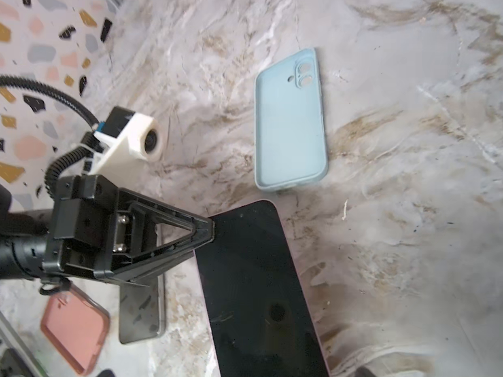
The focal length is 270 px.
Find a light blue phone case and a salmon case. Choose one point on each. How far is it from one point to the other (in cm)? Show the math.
Light blue phone case: at (291, 122), depth ~ 29.5 cm
Salmon case: at (74, 324), depth ~ 38.6 cm
Difference in the image plane ~ 37.1 cm
Depth difference = 38.6 - 29.5 = 9.1 cm
Straight-line distance = sqrt(difference in the image plane**2 + depth difference**2) = sqrt(37.1**2 + 9.1**2) = 38.2 cm
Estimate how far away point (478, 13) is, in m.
0.228
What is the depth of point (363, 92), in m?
0.262
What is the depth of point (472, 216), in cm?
19.3
